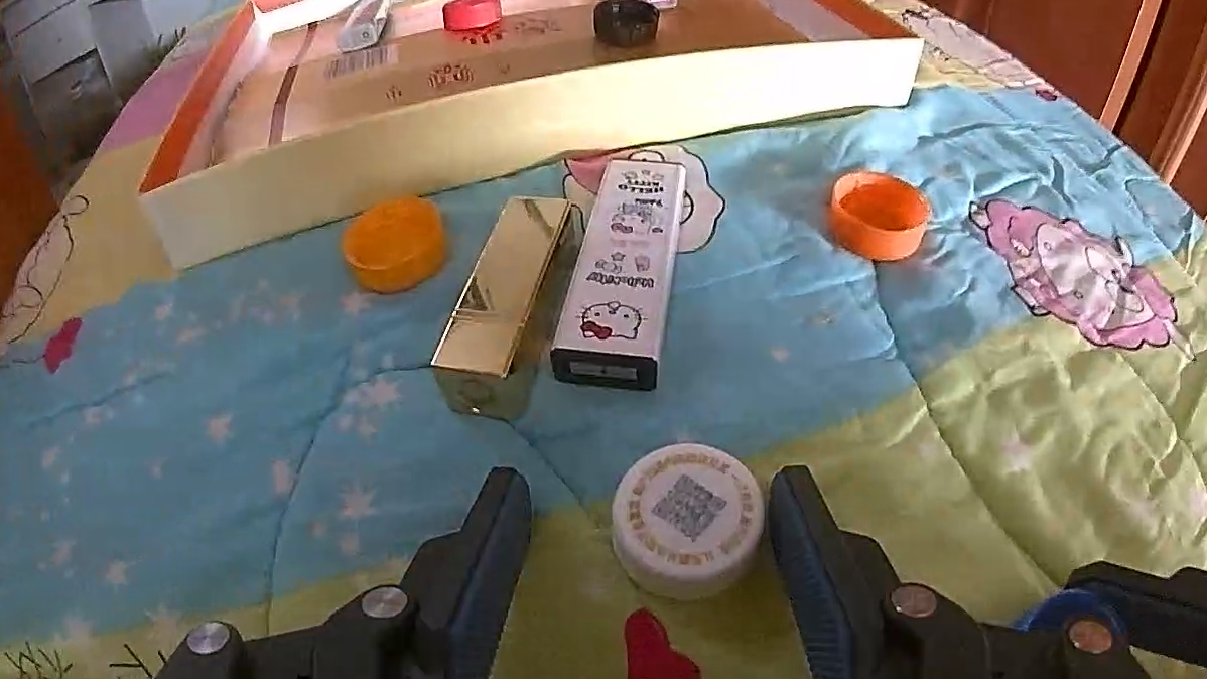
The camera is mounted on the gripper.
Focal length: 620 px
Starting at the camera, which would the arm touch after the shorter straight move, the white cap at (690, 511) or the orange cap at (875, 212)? the white cap
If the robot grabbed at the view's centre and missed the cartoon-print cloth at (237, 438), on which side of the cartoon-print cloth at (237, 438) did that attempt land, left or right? right
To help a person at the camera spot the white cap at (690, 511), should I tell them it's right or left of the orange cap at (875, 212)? left
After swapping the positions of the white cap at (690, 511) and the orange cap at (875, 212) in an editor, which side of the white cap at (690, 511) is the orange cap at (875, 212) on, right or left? left
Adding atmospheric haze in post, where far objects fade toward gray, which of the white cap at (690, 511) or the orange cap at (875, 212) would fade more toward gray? the orange cap
